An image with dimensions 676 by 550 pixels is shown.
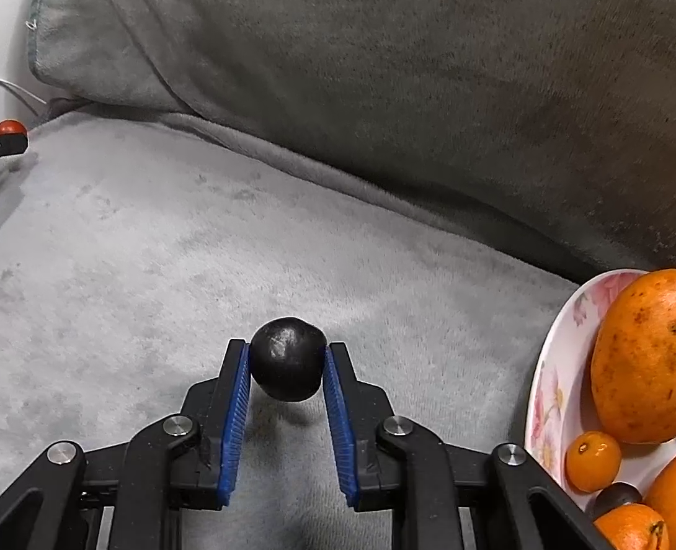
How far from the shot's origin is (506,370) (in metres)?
0.156

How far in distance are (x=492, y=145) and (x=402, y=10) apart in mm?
74

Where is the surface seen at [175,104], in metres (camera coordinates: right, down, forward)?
(-0.126, -0.137, 0.263)

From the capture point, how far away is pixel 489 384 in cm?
15.2

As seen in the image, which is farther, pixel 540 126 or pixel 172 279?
pixel 172 279

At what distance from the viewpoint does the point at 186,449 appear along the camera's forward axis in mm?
72

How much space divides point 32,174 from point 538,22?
0.355 m

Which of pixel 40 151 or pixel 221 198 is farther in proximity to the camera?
pixel 40 151

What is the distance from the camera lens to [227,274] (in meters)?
0.182

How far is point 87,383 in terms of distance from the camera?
0.139m

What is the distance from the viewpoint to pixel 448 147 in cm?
17.7

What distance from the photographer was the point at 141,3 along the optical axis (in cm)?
20.2

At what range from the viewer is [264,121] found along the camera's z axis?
9.40 inches

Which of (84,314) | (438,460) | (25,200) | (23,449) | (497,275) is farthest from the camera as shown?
(25,200)

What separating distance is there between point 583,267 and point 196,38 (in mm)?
274

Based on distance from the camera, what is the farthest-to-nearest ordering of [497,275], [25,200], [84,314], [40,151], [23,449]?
[40,151]
[25,200]
[497,275]
[84,314]
[23,449]

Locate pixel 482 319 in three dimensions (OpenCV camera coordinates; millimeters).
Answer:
(69, 21, 172)

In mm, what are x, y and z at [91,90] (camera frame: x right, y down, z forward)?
(-212, -163, 256)

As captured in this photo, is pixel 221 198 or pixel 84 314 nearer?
pixel 84 314

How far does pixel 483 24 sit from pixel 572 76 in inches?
1.68

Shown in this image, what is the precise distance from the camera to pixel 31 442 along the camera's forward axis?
116 millimetres

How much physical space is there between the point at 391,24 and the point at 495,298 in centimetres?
13.7

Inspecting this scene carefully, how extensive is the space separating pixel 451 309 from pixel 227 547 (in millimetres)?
138
